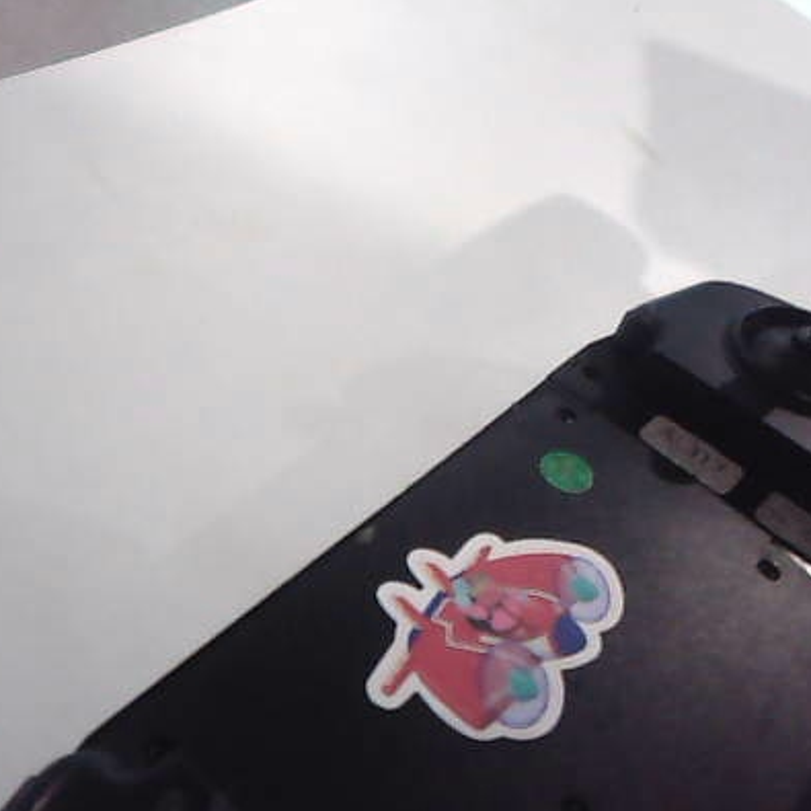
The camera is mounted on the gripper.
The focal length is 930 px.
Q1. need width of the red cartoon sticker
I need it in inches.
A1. 1.3 inches.

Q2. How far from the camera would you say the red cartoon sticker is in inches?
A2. 5.9 inches.

